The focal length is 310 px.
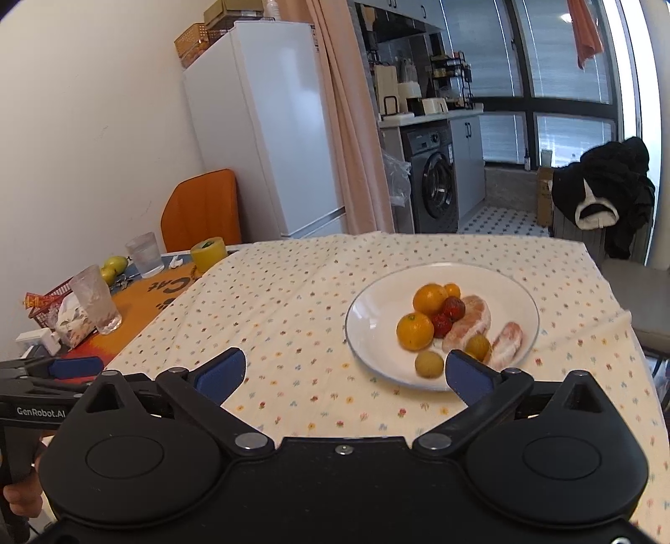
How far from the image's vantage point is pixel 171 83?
1107 mm

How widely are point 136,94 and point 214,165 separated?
0.553 meters

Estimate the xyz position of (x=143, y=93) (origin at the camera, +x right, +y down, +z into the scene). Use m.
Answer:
(-0.924, -0.847, 1.030)

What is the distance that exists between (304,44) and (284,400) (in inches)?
50.92

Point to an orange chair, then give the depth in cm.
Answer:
[201, 211], 123.3 cm

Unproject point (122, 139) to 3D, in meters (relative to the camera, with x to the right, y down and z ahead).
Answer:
(-0.984, -0.609, 1.026)

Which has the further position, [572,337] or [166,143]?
[166,143]

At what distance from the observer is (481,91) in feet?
7.338

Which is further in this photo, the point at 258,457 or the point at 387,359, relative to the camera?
the point at 387,359

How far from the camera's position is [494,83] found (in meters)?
2.118

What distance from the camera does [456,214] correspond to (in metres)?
2.153

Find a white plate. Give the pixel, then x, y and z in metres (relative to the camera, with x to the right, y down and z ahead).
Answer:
[377, 301], at (0.040, 0.030, 0.375)

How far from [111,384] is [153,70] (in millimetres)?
1613

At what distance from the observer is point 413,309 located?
37.5 centimetres

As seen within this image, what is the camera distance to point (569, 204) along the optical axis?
0.901 m

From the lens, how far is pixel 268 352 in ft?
1.206

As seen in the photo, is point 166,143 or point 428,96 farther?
point 428,96

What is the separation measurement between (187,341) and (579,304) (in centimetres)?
54.0

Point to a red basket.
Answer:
[40, 314]

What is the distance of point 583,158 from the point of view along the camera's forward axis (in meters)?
0.868
